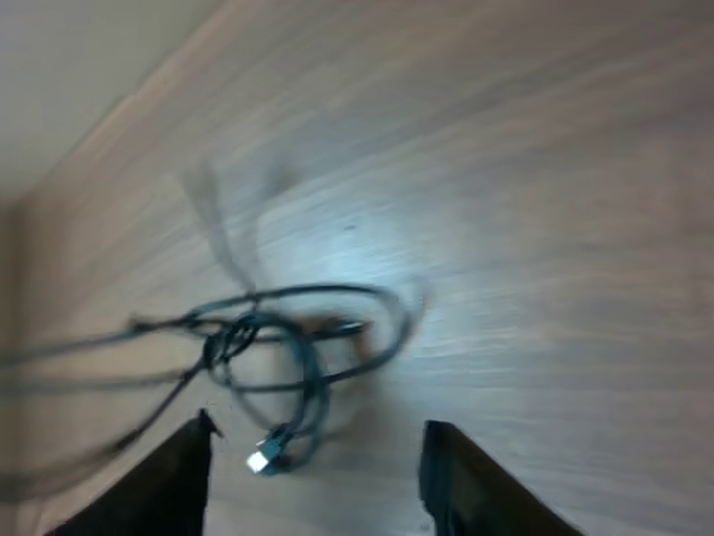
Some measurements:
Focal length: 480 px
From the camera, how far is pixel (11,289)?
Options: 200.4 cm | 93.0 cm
93.0 cm

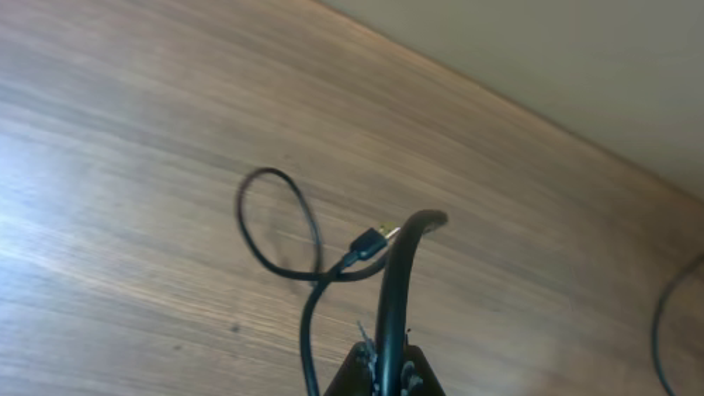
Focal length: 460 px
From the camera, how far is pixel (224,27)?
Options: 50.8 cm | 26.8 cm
50.8 cm

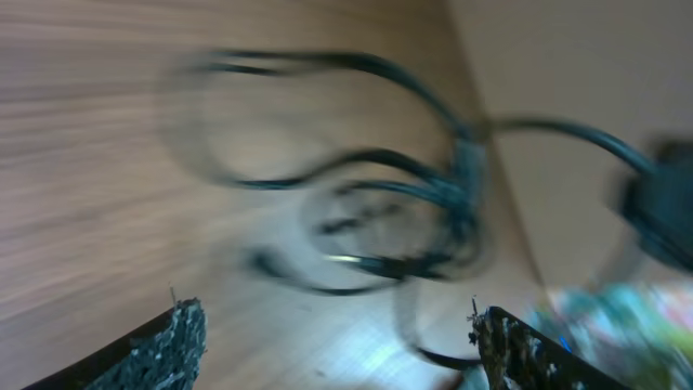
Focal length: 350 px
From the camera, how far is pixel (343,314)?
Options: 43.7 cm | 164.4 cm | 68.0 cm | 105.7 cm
43.7 cm

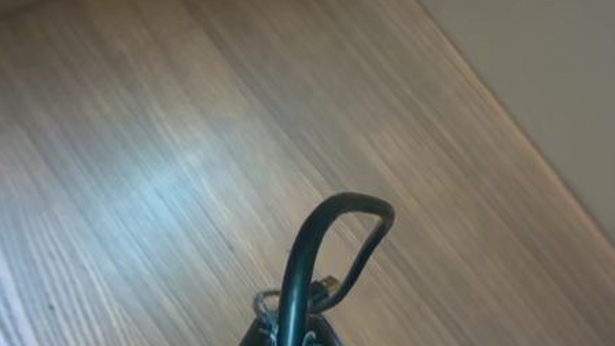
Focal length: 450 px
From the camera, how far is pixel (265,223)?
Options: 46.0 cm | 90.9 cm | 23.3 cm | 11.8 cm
46.0 cm

